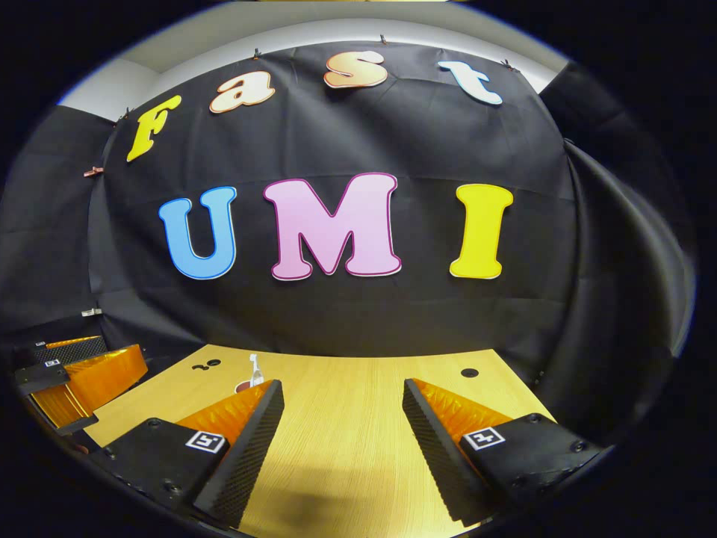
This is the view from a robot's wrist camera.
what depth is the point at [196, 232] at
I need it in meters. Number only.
0.632
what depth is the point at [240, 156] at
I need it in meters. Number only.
0.588
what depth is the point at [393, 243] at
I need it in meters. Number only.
0.640
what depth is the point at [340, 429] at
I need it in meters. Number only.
0.407
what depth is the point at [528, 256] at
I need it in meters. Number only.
0.616
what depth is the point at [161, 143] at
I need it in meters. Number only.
0.512
